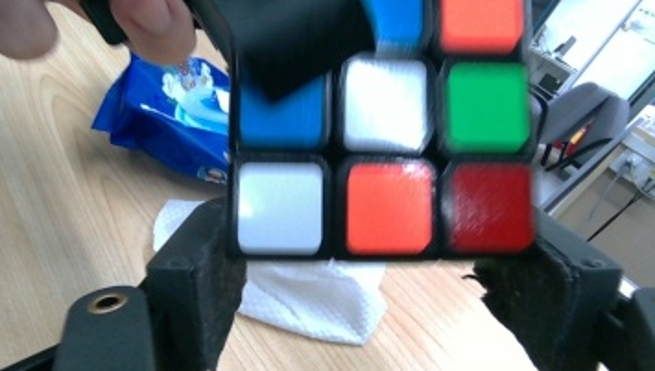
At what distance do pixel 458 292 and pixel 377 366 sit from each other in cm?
11.2

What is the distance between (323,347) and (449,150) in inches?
6.08

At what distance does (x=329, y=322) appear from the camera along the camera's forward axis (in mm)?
218

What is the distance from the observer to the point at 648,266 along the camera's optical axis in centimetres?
128.8

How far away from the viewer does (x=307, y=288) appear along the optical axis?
0.717ft

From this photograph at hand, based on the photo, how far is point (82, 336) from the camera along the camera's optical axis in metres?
0.06

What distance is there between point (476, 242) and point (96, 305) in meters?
0.07

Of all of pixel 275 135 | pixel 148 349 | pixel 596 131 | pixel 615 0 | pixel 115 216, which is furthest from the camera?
pixel 615 0

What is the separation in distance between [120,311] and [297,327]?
158mm

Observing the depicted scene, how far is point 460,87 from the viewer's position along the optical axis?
0.09m

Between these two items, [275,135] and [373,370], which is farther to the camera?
[373,370]

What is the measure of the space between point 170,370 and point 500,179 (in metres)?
0.08

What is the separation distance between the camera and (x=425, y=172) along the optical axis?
8.6 centimetres

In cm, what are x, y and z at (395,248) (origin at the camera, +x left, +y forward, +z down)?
(-1.5, 8.7, 1.4)

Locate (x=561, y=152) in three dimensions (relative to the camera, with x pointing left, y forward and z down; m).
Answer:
(-2.057, 3.501, -0.291)

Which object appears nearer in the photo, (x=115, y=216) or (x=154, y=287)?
(x=154, y=287)

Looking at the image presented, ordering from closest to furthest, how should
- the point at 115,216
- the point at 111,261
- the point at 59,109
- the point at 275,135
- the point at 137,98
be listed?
the point at 275,135, the point at 111,261, the point at 115,216, the point at 137,98, the point at 59,109

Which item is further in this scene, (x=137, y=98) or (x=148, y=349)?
(x=137, y=98)

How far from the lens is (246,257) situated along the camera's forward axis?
0.07 meters

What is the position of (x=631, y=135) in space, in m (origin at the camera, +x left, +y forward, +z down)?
(-1.010, 1.320, -0.165)

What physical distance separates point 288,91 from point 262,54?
2.0cm

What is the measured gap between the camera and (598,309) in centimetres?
6.8

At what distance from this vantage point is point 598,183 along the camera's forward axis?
1.39 m
